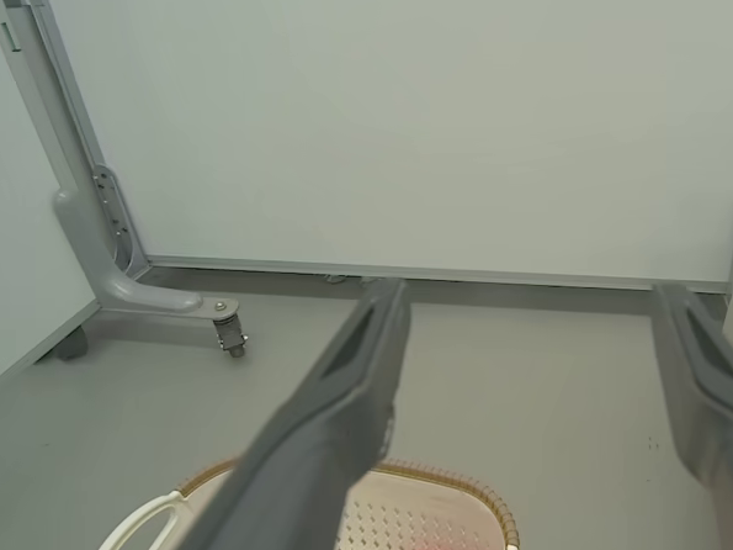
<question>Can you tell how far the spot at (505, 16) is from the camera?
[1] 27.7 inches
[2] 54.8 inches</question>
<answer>[1] 27.7 inches</answer>
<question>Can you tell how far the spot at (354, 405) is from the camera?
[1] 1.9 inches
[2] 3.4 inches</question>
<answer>[2] 3.4 inches</answer>
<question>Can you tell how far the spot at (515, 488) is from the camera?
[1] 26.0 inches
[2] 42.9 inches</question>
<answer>[1] 26.0 inches</answer>
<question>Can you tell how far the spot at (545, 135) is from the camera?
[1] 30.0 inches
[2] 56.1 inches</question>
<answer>[1] 30.0 inches</answer>
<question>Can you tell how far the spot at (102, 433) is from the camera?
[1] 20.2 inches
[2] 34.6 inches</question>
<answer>[2] 34.6 inches</answer>
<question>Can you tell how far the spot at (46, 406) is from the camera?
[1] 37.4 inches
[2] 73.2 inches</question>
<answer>[1] 37.4 inches</answer>
